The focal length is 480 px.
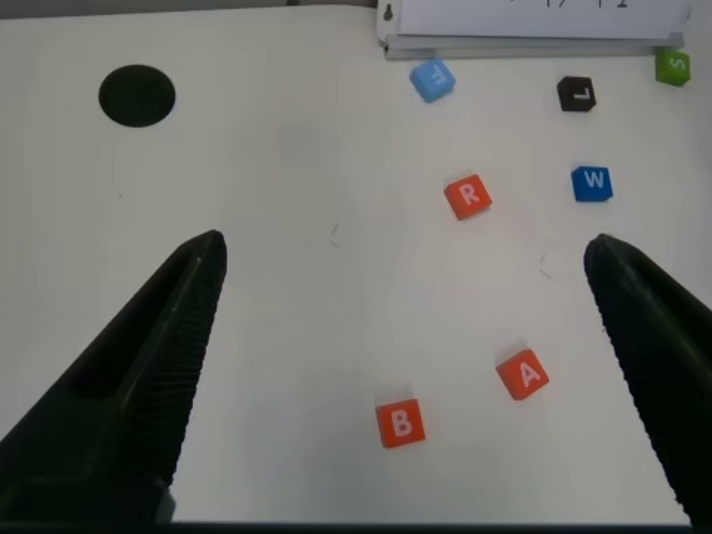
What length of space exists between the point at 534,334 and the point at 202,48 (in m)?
0.375

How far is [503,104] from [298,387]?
32.2cm

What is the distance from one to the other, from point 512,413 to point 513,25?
1.149 ft

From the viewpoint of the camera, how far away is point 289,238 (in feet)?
1.259

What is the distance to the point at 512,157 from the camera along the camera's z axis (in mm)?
441

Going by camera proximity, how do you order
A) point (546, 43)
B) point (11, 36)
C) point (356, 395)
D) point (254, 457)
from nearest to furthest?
point (254, 457) < point (356, 395) < point (11, 36) < point (546, 43)

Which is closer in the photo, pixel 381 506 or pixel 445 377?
pixel 381 506

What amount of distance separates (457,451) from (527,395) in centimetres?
7.0

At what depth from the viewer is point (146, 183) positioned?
375 millimetres

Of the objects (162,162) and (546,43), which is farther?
(546,43)

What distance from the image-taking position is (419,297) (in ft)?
1.279

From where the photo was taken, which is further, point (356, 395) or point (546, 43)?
point (546, 43)

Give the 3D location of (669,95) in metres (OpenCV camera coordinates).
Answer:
(0.333, -0.182, 0.497)

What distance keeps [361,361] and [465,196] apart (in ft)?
0.534

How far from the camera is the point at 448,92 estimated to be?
1.465 feet

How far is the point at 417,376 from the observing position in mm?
373

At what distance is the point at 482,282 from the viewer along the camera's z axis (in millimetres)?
403

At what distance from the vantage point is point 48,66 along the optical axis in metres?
0.385

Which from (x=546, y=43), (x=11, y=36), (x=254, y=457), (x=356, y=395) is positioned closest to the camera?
(x=254, y=457)

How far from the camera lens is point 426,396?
1.213 ft

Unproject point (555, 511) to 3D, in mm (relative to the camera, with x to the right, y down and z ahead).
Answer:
(154, 188, 363)

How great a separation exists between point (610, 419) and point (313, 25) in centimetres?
43.1

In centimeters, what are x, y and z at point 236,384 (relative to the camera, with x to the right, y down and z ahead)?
(-8.6, 8.5, 34.8)
